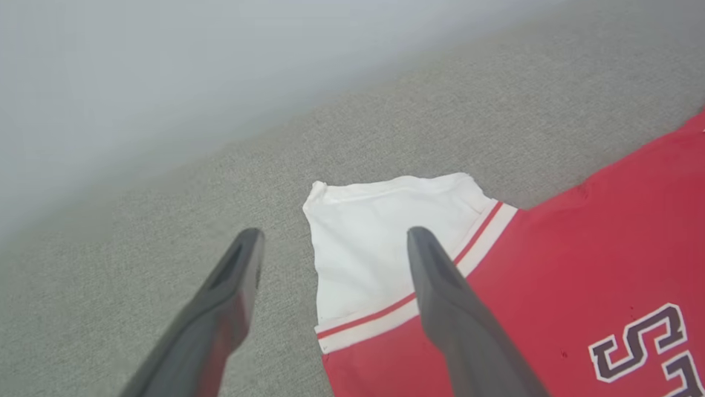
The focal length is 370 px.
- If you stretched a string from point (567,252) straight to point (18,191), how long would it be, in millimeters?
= 625
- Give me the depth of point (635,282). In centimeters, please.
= 24.0
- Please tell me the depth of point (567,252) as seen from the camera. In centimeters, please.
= 25.6
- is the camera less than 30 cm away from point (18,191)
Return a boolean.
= False
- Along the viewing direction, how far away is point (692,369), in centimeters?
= 21.0
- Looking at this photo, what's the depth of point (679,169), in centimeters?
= 28.5
